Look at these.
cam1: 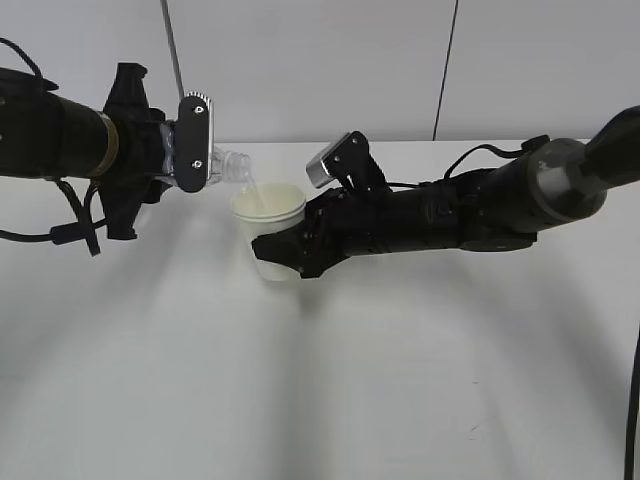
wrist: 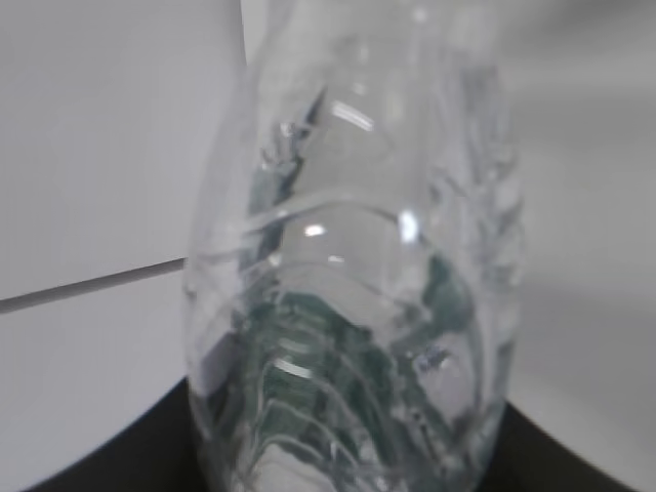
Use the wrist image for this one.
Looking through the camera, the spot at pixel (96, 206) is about 326 millimetres away.
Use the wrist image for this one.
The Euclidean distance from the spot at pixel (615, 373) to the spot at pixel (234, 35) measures 323 millimetres.
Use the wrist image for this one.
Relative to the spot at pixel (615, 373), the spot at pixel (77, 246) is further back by 117 millimetres.
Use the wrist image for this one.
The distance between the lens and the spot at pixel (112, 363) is 345 millimetres.
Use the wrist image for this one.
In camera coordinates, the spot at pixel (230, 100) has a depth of 378 millimetres.
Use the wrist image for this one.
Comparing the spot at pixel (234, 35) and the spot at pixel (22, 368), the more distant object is the spot at pixel (234, 35).
